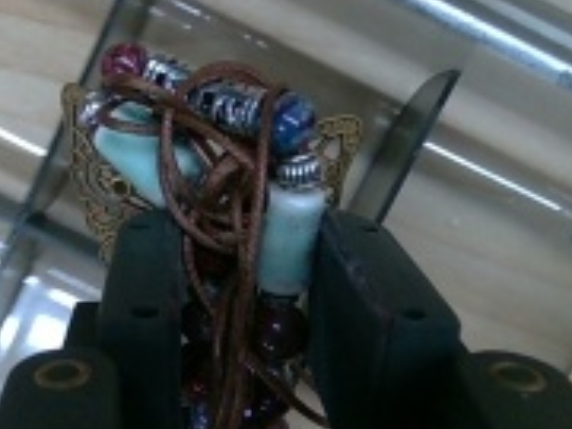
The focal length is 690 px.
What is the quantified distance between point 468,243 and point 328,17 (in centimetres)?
5.7

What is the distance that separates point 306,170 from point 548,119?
0.264 feet

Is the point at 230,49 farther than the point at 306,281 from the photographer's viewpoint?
Yes

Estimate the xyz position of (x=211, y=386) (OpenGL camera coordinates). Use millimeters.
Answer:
(-11, -24, -97)

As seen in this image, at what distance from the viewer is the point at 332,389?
8.9 cm

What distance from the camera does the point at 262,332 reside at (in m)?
0.099

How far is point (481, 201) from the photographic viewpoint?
0.157 meters

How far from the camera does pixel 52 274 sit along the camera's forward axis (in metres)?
0.149

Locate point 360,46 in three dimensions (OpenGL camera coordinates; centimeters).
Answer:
(1.5, 3.6, -15.1)

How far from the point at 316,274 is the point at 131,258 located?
0.087 feet

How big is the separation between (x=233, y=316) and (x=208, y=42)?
0.074 metres

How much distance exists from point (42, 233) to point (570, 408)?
114mm

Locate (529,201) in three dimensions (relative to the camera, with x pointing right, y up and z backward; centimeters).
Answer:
(5.2, 0.3, -15.8)

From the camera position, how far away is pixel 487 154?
156mm

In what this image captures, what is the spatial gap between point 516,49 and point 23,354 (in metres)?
0.127

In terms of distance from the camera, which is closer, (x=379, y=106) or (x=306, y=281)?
(x=306, y=281)

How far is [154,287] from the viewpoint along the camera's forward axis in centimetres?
7.8

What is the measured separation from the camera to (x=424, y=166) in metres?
0.155

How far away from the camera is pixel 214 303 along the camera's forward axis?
9.7cm

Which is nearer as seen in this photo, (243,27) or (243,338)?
(243,338)

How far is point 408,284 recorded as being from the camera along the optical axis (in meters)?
0.082
